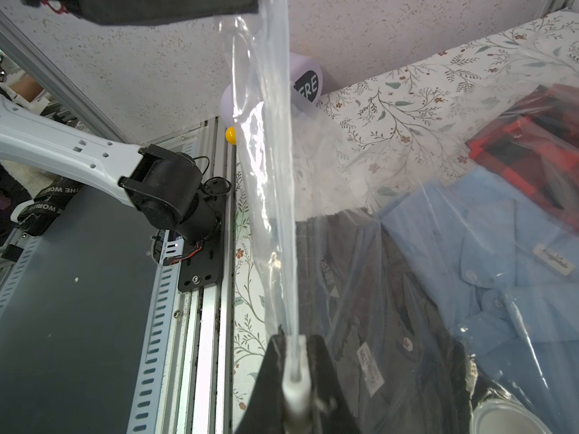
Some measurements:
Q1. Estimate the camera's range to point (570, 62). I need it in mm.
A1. 388 millimetres or so.

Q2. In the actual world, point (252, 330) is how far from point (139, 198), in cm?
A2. My estimate is 20.9 centimetres.

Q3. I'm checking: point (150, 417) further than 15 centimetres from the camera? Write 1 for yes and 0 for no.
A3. 1

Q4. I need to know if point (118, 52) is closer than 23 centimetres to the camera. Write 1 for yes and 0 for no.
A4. 0

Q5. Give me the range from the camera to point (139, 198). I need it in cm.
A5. Roughly 30.1 centimetres.

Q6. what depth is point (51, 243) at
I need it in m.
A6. Depth: 0.544 metres.

